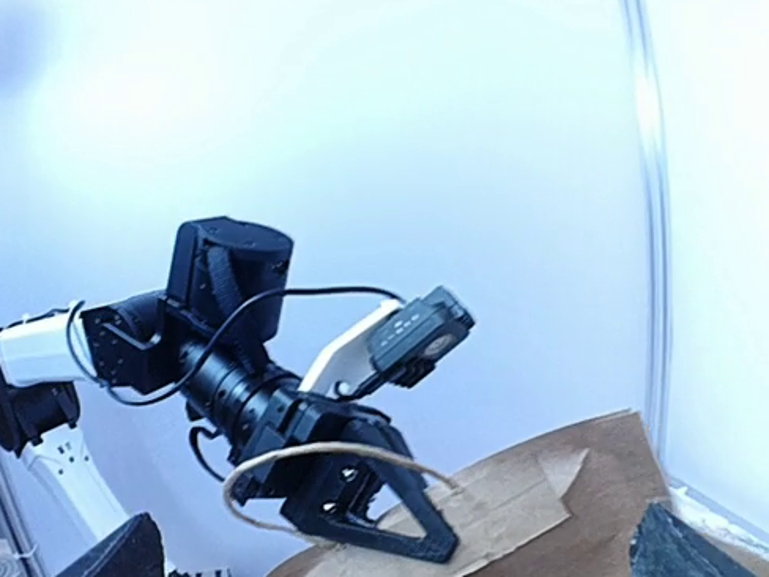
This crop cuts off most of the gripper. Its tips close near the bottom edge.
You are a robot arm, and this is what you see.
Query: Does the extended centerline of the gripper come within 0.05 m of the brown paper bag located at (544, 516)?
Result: No
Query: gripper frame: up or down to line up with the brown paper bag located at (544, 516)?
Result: Down
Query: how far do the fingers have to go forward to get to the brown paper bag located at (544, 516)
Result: 0.092 m
